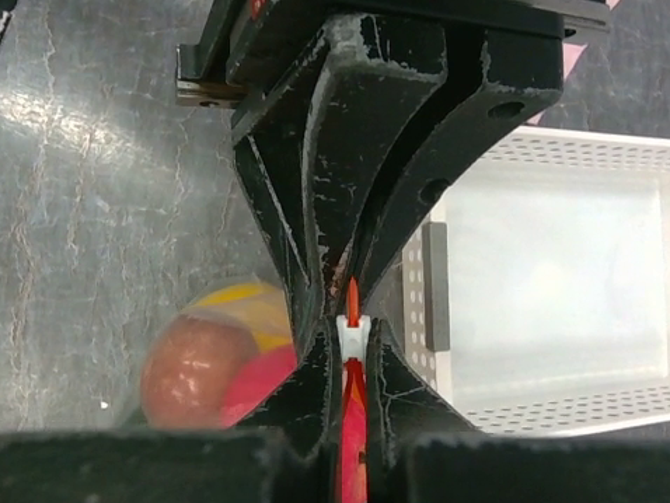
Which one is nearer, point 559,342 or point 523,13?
point 523,13

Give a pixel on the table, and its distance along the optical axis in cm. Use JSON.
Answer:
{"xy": [86, 138], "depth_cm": 35.8}

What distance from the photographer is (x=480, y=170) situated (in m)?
0.44

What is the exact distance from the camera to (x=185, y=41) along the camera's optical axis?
38.1 centimetres

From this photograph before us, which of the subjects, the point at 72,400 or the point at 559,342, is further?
the point at 559,342

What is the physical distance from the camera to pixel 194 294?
370mm

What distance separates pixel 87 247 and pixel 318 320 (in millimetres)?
249

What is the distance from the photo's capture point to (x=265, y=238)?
0.19 meters

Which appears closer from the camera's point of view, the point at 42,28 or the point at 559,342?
the point at 42,28

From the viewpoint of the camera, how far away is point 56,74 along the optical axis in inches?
14.03

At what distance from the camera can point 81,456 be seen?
0.03 metres

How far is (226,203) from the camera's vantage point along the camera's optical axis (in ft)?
1.25

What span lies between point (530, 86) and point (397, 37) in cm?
3.0

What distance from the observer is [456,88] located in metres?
0.11

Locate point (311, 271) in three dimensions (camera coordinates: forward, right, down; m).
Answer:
(0.155, -0.006, 0.006)

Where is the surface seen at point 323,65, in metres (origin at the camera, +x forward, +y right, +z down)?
(0.106, -0.002, -0.036)

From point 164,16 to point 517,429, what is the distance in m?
0.37

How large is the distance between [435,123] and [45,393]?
322 mm
